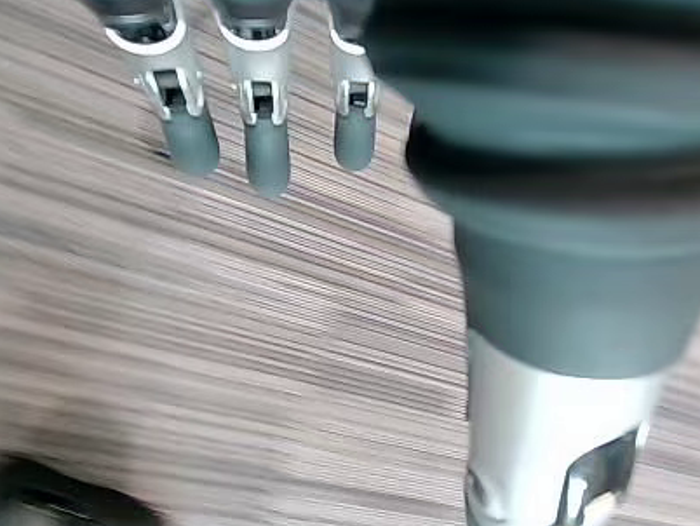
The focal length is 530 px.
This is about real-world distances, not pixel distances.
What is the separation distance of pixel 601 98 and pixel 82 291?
52.8 centimetres

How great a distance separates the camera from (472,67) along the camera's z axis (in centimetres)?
6.2

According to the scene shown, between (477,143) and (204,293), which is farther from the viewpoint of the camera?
(204,293)

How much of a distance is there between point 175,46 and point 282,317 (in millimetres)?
460

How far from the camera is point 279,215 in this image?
1.890 ft

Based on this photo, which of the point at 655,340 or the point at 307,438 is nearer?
the point at 655,340

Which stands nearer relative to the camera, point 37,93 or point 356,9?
point 356,9

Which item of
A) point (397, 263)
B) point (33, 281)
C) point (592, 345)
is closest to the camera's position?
point (592, 345)

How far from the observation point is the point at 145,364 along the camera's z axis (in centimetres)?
52.4

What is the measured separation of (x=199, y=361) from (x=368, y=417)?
20.7 centimetres

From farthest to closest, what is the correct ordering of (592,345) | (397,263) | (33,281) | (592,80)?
1. (397,263)
2. (33,281)
3. (592,345)
4. (592,80)

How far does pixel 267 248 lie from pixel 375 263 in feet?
0.425

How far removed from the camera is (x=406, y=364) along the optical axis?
631mm

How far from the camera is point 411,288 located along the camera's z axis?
0.633 m

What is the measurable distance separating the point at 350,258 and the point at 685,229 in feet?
1.782

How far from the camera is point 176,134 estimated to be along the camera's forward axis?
186 millimetres

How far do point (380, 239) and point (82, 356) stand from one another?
33.6 cm

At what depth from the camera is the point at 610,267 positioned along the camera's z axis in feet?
0.227

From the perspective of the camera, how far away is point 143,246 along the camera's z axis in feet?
1.714

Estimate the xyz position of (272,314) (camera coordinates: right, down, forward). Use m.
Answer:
(-0.085, 0.056, 0.571)

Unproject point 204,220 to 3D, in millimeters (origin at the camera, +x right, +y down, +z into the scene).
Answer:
(-150, -44, 545)

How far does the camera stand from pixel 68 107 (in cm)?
50.0

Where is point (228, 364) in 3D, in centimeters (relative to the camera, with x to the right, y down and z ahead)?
(-12.9, 10.8, 55.5)
